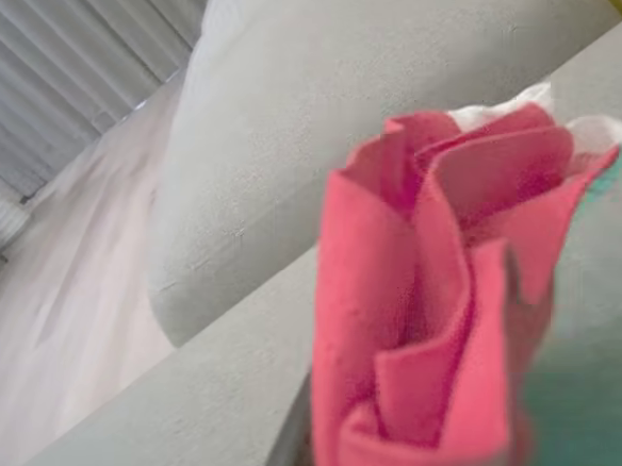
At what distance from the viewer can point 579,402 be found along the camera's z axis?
5.87 inches

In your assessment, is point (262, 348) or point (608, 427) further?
point (262, 348)

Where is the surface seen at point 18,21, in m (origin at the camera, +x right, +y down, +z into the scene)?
(-1.731, -1.261, 3.392)

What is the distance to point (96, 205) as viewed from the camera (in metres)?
2.530

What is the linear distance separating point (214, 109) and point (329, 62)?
0.209 m

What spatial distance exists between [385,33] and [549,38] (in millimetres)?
170

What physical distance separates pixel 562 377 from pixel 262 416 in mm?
138

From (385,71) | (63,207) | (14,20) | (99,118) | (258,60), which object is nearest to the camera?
(385,71)

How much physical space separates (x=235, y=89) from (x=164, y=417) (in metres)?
0.508

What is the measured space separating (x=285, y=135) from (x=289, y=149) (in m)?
0.021

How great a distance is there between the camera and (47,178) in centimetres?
391.4

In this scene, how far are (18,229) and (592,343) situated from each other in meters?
3.553

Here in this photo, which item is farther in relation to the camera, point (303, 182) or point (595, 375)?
point (303, 182)

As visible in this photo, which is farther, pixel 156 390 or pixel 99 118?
pixel 99 118

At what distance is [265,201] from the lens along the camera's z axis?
1.698 feet

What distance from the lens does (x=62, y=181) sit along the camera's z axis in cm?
356.1

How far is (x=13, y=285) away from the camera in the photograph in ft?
8.257

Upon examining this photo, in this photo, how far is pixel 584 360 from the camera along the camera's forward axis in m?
0.158

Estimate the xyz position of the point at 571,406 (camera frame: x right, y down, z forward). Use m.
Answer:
(0.079, 0.053, 0.150)

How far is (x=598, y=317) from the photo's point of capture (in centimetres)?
16.5

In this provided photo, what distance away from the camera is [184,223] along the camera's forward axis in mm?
577

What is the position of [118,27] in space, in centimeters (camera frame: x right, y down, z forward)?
(-117.4, -127.3, 346.1)

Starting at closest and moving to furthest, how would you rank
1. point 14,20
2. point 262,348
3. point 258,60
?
point 262,348
point 258,60
point 14,20
